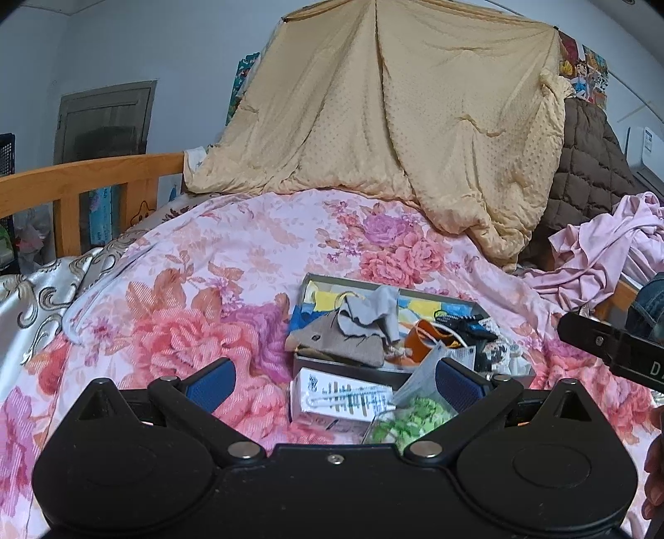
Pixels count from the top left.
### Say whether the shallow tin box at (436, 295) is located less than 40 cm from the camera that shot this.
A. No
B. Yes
A. No

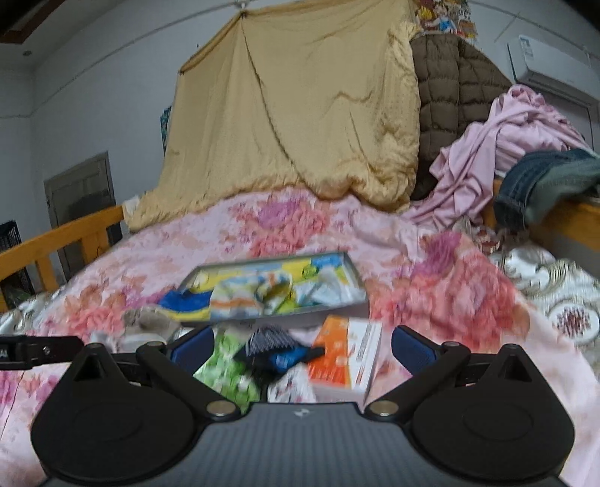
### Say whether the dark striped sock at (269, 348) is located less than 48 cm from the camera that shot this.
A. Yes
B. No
A. Yes

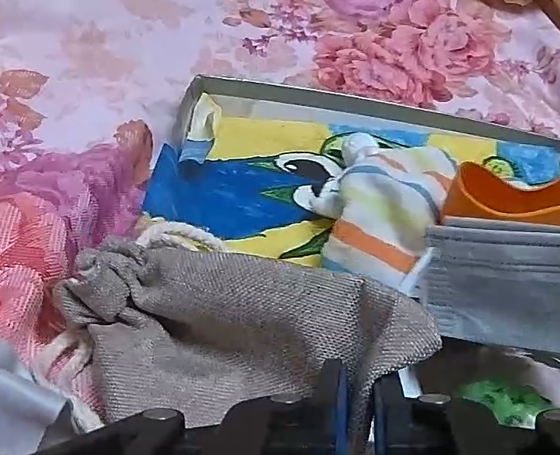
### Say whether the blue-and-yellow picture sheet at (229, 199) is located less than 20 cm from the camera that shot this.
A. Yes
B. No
B. No

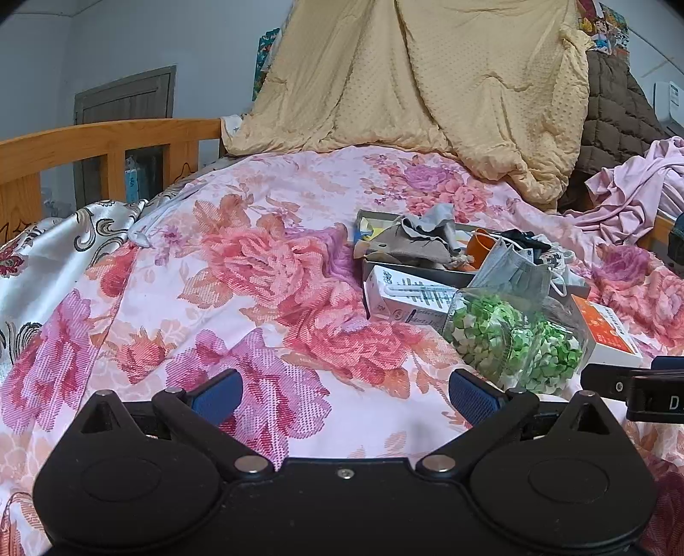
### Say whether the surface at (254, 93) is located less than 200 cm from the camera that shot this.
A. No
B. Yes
B. Yes

